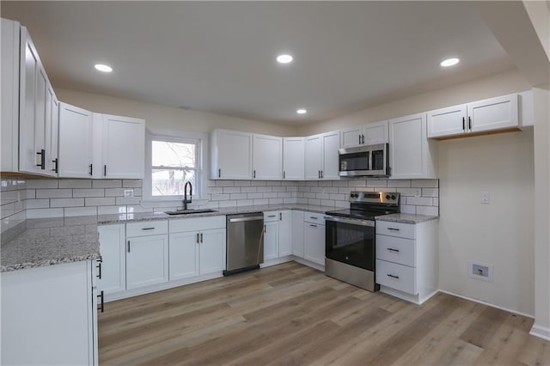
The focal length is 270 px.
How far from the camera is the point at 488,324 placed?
253 centimetres

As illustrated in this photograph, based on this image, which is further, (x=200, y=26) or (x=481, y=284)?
(x=481, y=284)

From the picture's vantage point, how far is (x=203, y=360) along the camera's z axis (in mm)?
2027

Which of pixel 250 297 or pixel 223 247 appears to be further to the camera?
pixel 223 247

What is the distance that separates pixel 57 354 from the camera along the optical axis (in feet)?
4.69

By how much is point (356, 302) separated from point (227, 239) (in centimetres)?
186

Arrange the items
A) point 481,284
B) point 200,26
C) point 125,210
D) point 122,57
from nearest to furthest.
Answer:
point 200,26
point 122,57
point 481,284
point 125,210

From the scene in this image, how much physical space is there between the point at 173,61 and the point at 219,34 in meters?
0.70

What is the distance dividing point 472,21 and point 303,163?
308 centimetres

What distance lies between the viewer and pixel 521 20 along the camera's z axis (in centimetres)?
145

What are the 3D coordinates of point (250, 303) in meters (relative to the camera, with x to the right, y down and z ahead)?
(-0.27, 1.35, 2.98)

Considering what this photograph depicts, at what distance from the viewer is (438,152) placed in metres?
3.28

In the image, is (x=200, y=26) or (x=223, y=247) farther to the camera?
(x=223, y=247)

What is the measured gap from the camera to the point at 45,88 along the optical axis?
2066mm

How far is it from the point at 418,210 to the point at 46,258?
146 inches

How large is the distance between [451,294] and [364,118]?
2.63 m

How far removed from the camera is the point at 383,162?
11.5ft

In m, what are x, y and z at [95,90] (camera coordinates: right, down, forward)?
(-2.20, -1.14, 3.27)

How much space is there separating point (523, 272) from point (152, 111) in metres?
4.83

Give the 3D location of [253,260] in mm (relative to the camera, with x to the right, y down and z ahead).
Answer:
(-317, 1170, 4000)

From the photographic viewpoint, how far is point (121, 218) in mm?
3115

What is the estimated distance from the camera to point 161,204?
3.85 meters

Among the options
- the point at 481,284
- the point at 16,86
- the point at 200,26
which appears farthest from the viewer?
the point at 481,284
